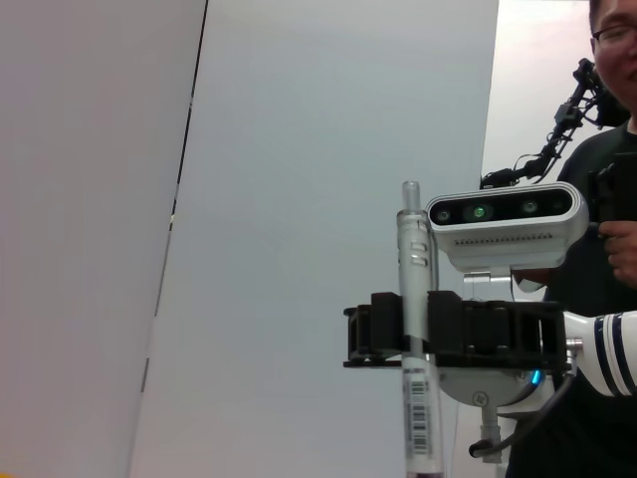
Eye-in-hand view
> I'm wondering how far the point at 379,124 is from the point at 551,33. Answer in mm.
1573
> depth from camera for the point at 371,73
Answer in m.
0.793
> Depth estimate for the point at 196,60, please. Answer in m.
0.817
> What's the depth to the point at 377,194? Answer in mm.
782
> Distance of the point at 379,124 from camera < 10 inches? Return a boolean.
False
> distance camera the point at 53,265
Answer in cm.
58.9
